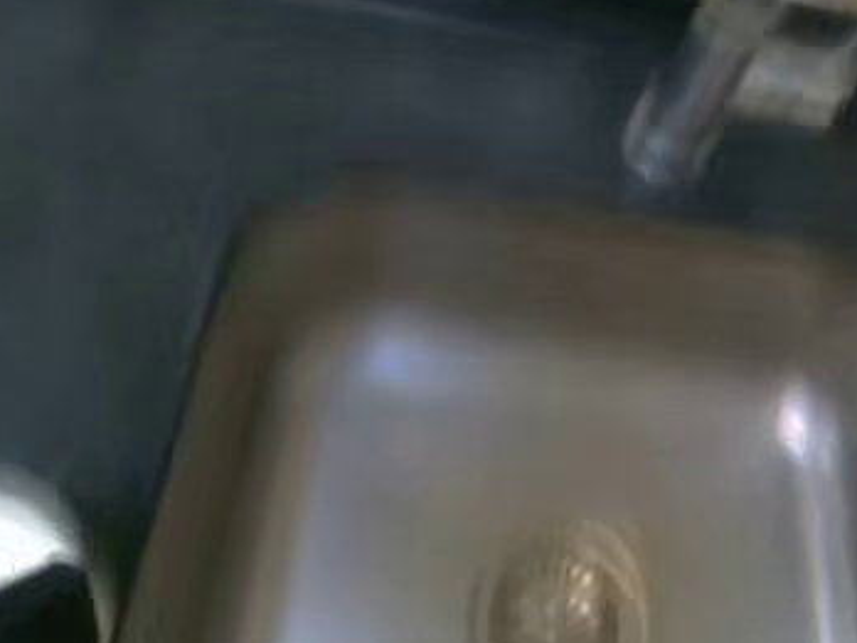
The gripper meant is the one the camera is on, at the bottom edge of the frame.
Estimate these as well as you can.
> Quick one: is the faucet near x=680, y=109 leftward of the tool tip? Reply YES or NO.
NO.
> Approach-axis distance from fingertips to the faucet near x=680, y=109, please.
About 35.0 cm.
